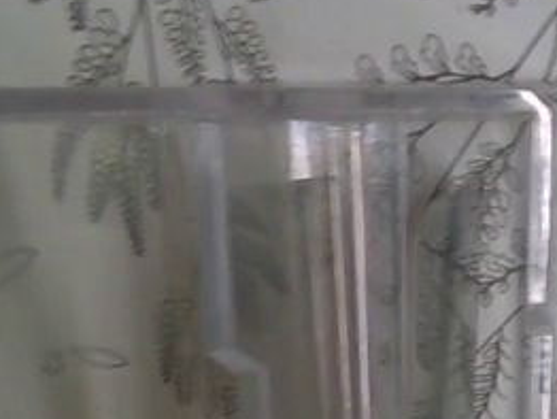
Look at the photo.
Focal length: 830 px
the surface at column 373, row 84 ↔ the surface at column 417, row 32 distance (centimetres): 1.0
range the surface at column 1, row 320 to the surface at column 424, row 186 (centimetres): 7.0
the surface at column 424, row 186 depth estimate (centimetres): 13.2
the surface at column 96, row 352 z distance from camera (centimetres): 14.0
estimated 3D distance, the surface at column 113, row 179 to the surface at column 222, row 215 (centimetres): 1.7
distance camera to the surface at column 222, row 215 (centimetres): 13.5
the surface at column 373, row 84 z distance from camera (centimetres): 13.1
the surface at column 113, row 179 distance to camera (centimetres): 13.6
